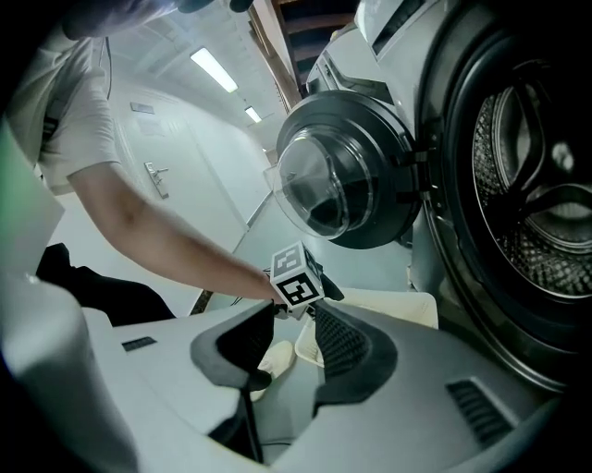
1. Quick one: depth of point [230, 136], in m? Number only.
2.373
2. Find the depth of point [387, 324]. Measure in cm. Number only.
6.1
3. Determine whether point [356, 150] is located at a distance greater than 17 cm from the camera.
yes
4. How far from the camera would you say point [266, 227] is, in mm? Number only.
1780
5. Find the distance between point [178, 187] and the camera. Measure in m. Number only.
0.983
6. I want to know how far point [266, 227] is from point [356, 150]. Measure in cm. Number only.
162.2
